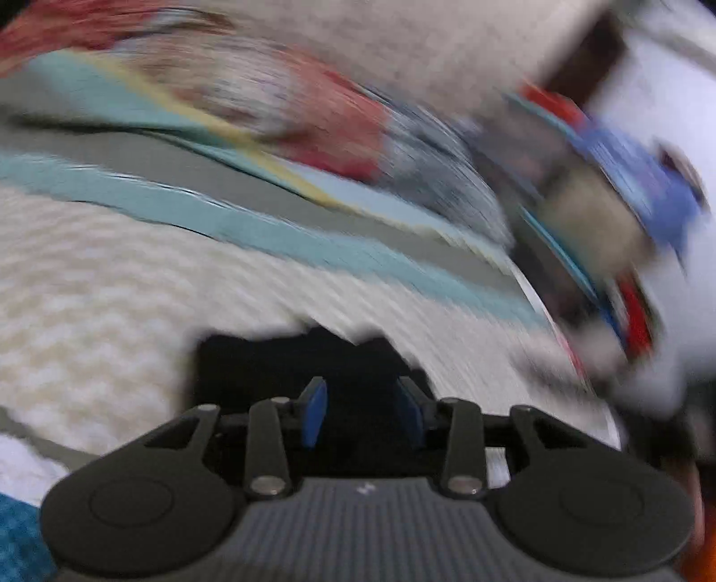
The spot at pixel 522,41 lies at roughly 998 millimeters from the camera.
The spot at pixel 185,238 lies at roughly 321 millimeters from the camera.
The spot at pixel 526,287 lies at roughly 838 millimeters from the camera.
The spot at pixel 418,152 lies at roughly 737 millimeters from the camera.
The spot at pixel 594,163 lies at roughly 759 millimeters from the camera.
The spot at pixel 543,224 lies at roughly 901 millimeters from the camera.
